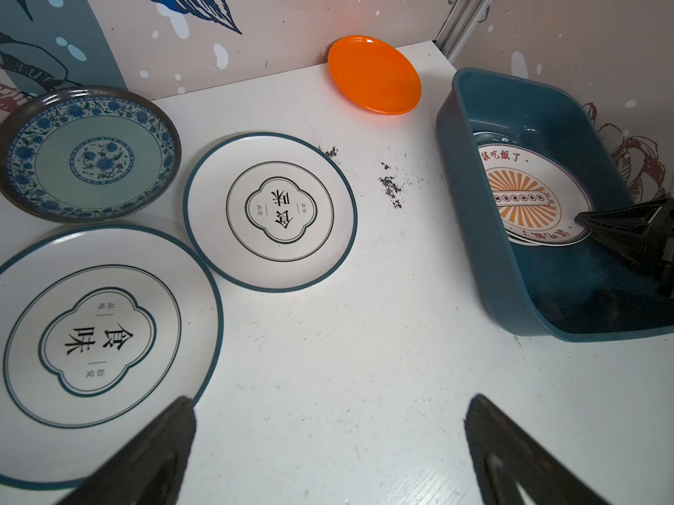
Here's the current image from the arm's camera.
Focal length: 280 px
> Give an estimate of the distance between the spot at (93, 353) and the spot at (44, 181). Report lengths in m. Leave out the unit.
0.161
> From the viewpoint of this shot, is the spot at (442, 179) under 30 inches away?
Yes.
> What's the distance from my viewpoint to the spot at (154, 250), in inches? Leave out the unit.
10.1
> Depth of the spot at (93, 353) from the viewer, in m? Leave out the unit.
0.225
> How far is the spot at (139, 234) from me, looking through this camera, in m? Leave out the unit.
0.254
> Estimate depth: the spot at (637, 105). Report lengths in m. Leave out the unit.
0.407
